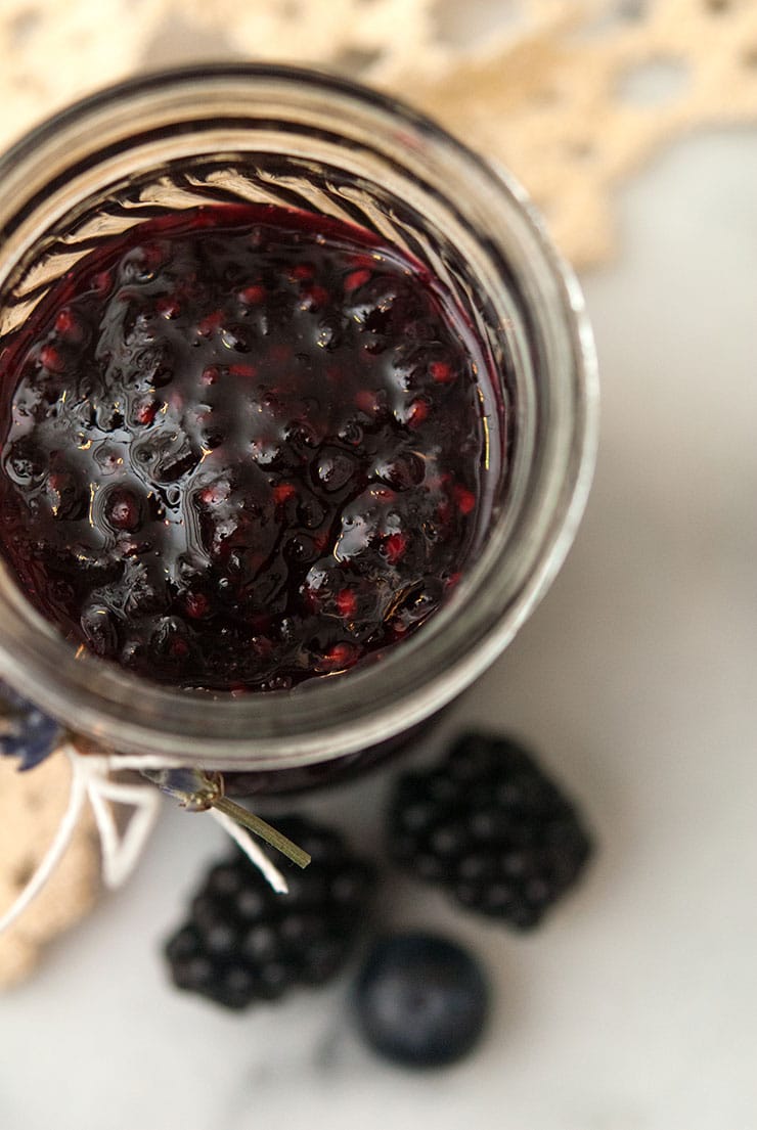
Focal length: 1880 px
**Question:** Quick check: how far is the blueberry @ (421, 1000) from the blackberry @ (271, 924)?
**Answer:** Around 1.7 cm.

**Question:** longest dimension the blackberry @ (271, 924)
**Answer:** Somewhere around 2.3 cm.

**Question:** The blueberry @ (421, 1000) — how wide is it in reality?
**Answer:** I'd put it at 1.5 cm.

